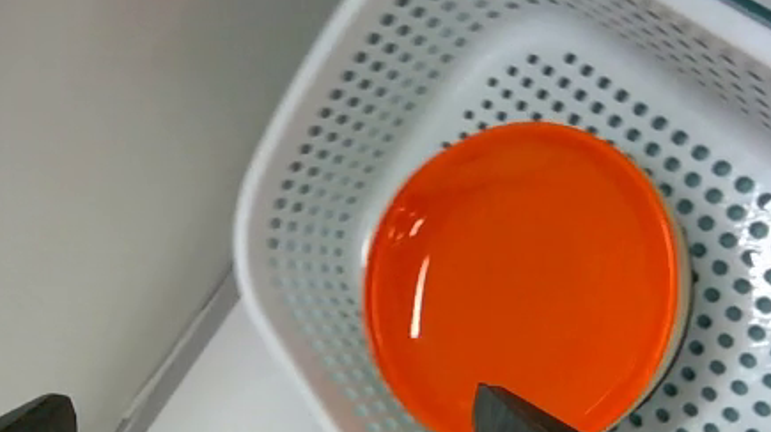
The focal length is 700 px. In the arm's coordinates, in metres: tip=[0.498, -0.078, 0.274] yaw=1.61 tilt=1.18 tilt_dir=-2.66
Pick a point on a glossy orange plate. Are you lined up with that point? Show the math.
Glossy orange plate: at (529, 270)
Spot straight below the gripper: (632, 396)
Error right in the picture ≈ -0.042 m
Error up in the picture ≈ 0.058 m
Picture right, in the arm's axes = (cos(yaw), sin(yaw)) = (cos(1.61), sin(1.61)) = (-0.039, 0.999)
Picture up, in the arm's axes = (-sin(yaw), cos(yaw)) = (-0.999, -0.039)
Move = error right · picture right + error up · picture up = -0.042 · (-0.039, 0.999) + 0.058 · (-0.999, -0.039) = (-0.056, -0.044) m
Goal = tip + move = (0.498, -0.078) + (-0.056, -0.044) = (0.442, -0.122) m
Length of the move = √((-0.056)² + (-0.044)²) = 0.071 m
Lined up (within 0.02 m)? 0.071 ≥ 0.02, so no
